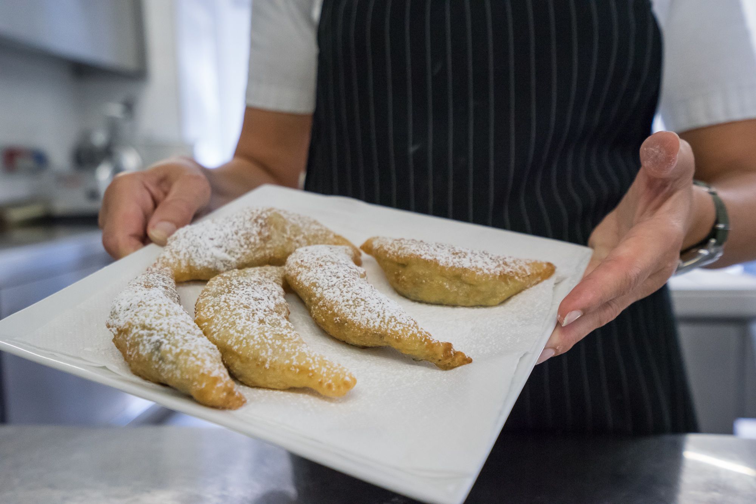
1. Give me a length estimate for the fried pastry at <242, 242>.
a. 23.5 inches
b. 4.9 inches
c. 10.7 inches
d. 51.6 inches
b. 4.9 inches
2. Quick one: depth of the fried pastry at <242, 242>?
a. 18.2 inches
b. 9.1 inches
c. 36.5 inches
a. 18.2 inches
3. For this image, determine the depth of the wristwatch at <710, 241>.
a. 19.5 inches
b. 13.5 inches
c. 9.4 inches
a. 19.5 inches
